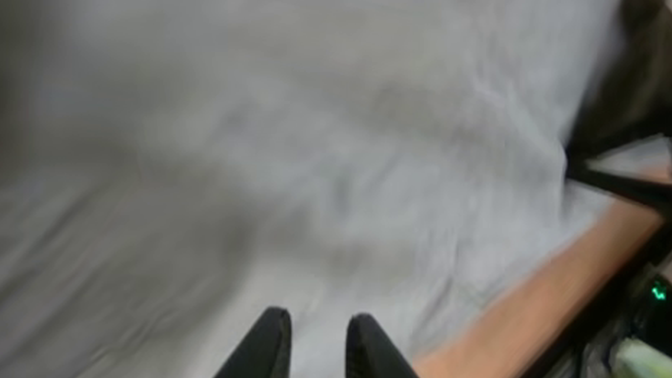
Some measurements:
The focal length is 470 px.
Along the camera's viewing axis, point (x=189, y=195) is 16 centimetres out.
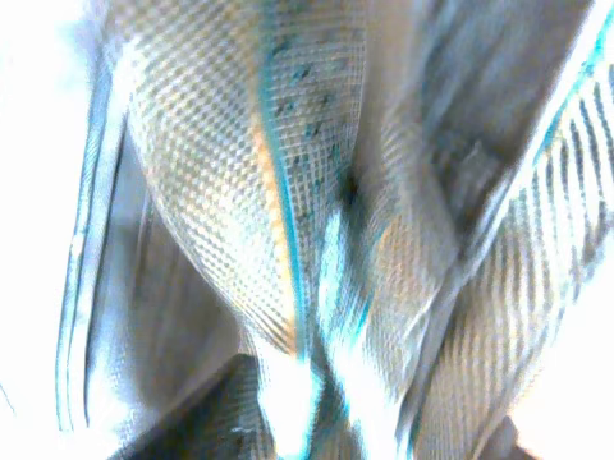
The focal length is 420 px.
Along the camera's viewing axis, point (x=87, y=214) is 13 centimetres out.
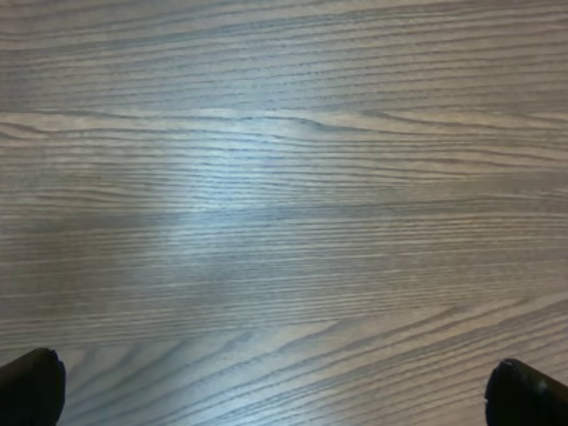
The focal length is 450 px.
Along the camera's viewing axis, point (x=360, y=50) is 36 centimetres out.
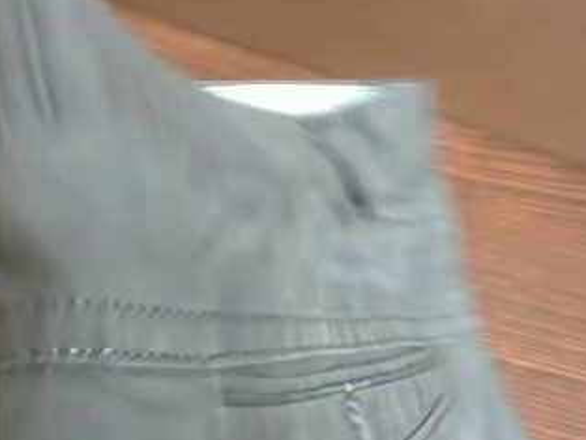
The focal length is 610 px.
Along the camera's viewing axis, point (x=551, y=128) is 45 centimetres out.
